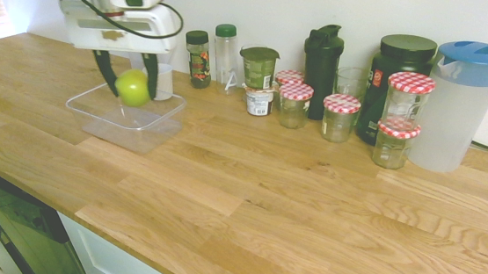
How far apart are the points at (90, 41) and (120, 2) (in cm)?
11.7
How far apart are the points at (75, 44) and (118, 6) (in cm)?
14.1
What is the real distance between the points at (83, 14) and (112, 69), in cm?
10.5
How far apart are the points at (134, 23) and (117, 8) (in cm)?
3.8
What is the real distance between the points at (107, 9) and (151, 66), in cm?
11.5
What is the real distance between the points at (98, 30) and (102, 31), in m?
0.007
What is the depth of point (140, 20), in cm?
58.1
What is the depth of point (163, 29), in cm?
57.4
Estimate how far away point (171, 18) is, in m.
0.593
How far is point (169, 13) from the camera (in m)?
0.586
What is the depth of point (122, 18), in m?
0.583
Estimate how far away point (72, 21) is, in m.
0.607
